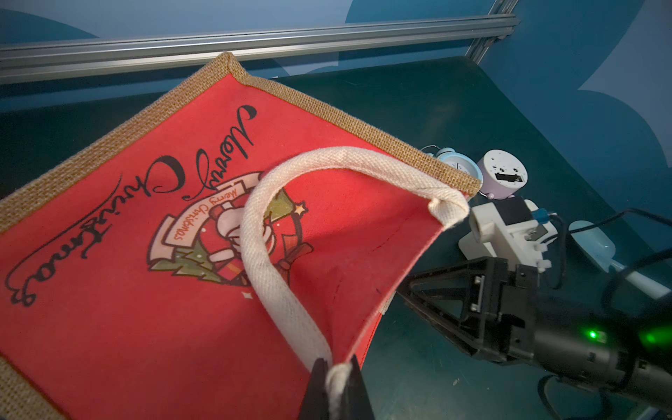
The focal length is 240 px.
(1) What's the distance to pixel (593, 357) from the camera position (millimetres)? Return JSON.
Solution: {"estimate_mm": 162}
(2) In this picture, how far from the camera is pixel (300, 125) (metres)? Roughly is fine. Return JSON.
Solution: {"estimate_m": 0.20}
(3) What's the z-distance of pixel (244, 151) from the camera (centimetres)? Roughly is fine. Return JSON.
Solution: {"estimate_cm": 20}
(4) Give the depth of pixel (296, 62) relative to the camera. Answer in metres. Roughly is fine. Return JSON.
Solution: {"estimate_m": 0.48}
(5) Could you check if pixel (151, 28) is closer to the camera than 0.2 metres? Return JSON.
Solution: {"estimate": false}
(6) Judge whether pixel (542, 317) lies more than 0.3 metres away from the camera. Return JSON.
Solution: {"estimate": false}
